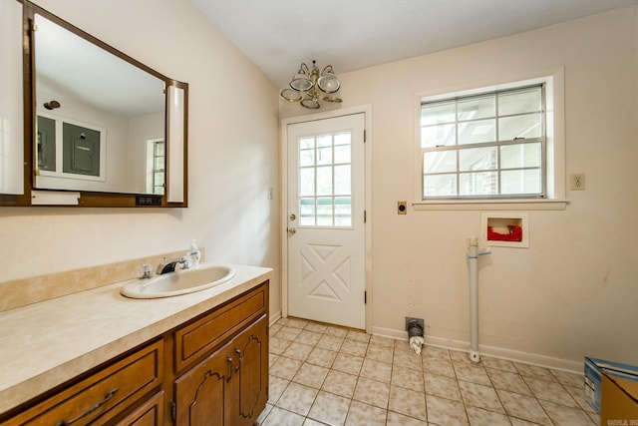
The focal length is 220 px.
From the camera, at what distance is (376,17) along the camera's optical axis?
60.6 inches

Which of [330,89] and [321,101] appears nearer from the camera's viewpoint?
[330,89]

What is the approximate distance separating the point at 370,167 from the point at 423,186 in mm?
494

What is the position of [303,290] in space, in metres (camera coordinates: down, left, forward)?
(0.81, 0.16, 2.33)

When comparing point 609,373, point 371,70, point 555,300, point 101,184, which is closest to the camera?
point 101,184

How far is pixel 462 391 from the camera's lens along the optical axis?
1416 millimetres

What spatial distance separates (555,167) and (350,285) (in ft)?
5.97

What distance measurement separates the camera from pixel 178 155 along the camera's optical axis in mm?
1296

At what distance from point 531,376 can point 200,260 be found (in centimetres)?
239

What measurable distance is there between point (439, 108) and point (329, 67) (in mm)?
1036

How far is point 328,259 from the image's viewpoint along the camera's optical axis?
2.22 metres

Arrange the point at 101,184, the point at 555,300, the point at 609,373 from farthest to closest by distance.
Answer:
the point at 555,300, the point at 609,373, the point at 101,184

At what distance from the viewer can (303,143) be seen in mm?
2316

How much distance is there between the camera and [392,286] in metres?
2.02

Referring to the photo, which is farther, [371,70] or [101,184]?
[371,70]

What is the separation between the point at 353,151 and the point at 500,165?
121cm

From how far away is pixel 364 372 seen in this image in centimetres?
159

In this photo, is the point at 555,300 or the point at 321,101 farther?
the point at 321,101

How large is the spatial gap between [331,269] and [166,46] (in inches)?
80.3

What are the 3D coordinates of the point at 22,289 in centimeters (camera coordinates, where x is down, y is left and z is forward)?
(27, 105, 79)

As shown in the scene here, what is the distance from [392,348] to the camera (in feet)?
6.12

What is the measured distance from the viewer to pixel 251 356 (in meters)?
1.09

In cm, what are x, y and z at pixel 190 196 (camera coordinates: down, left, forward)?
(-11, 81, 142)
